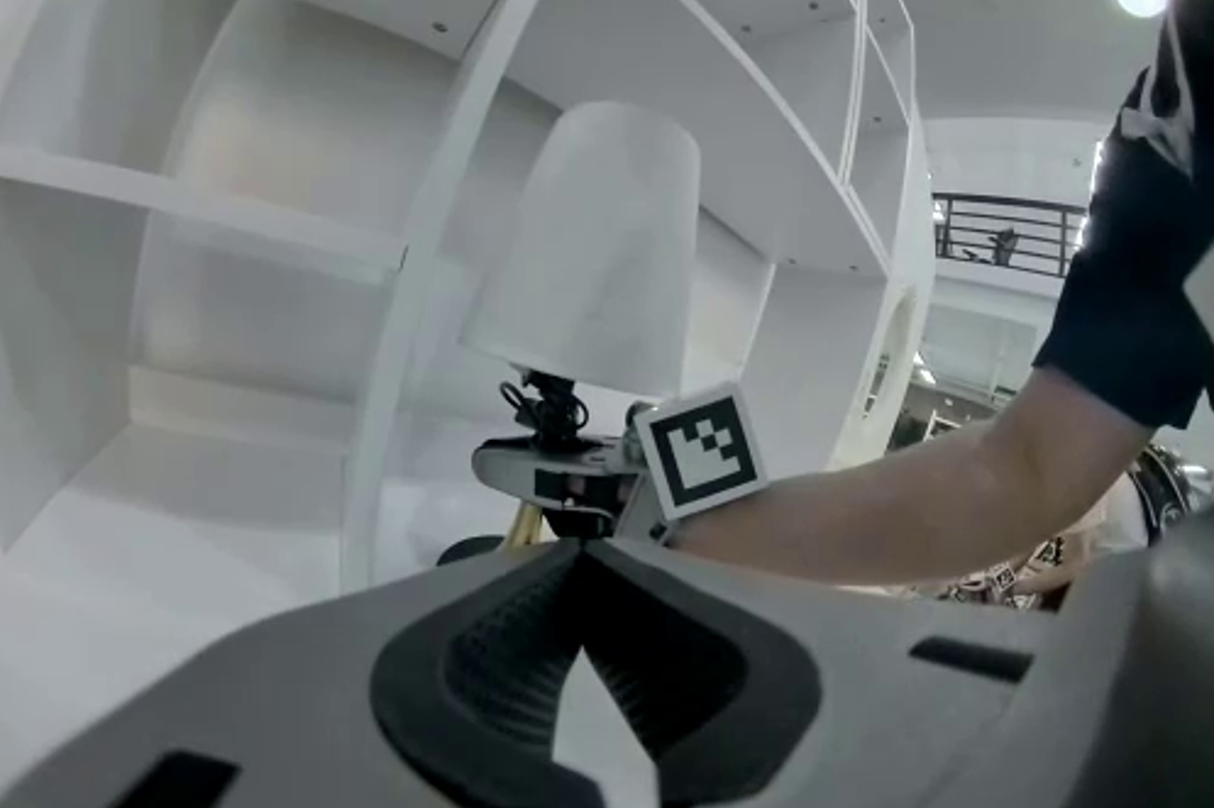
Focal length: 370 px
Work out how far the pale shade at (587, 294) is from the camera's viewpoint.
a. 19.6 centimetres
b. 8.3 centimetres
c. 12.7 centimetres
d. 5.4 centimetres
a

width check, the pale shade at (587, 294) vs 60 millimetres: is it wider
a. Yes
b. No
a

